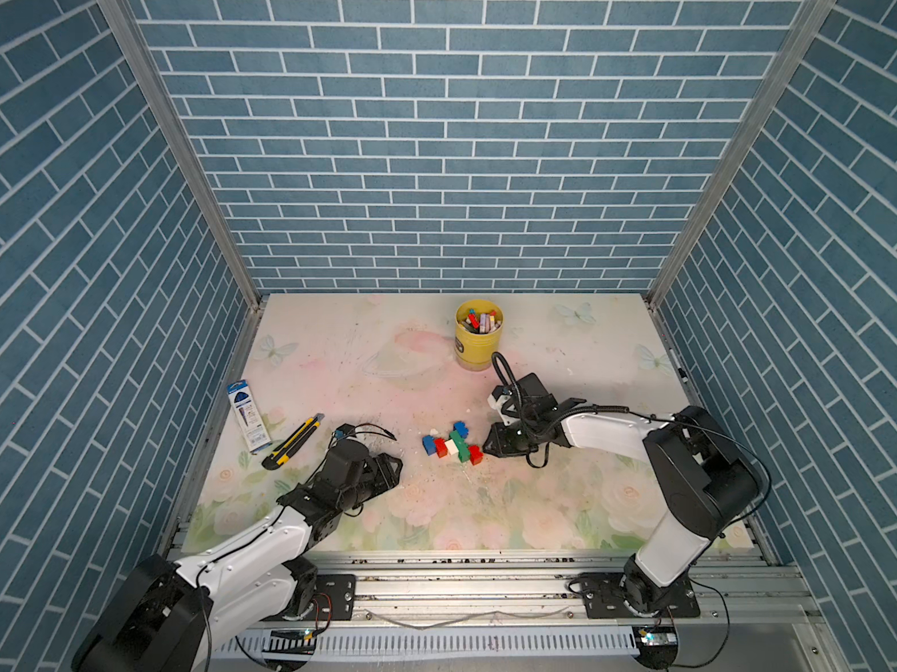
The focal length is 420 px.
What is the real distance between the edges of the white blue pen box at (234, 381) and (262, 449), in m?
0.197
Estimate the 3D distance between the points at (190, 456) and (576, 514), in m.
0.861
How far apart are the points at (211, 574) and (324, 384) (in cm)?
60.2
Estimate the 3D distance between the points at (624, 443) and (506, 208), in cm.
66.5
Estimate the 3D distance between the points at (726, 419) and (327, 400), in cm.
94.1
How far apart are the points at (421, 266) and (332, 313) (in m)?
0.289
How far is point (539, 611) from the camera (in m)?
0.744
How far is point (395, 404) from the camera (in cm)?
101.1
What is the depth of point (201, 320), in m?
1.007
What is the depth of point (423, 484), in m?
0.888
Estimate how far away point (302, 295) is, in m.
1.259
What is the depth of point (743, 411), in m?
0.917
